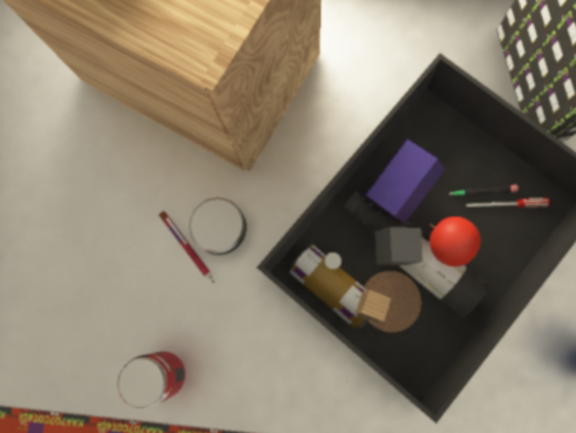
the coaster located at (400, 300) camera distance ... 942 millimetres
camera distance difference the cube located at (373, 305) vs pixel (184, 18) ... 213 millimetres
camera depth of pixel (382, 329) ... 937 millimetres
